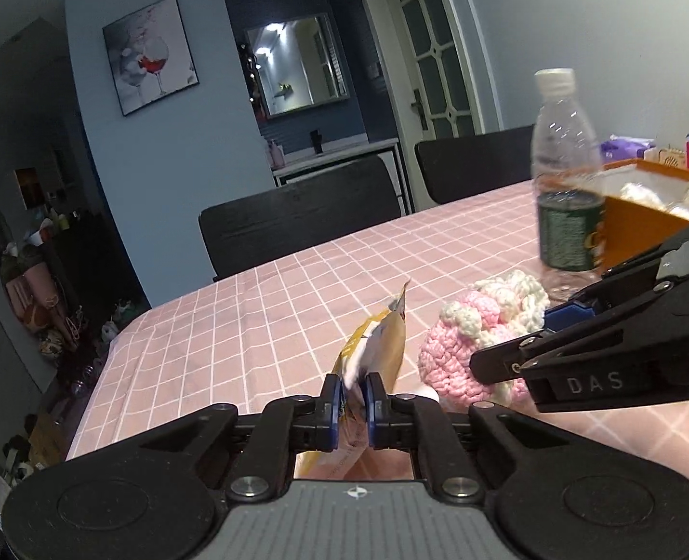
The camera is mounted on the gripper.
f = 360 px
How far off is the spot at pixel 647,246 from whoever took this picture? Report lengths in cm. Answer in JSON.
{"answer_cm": 21.5}
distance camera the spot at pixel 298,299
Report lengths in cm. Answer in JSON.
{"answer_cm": 50.0}
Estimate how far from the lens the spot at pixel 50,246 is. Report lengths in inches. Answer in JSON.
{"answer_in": 82.3}
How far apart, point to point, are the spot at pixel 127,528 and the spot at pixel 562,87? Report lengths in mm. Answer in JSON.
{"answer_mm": 327}
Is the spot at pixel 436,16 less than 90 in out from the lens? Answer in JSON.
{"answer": true}
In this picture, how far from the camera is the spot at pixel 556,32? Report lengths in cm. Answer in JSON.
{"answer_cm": 76.8}
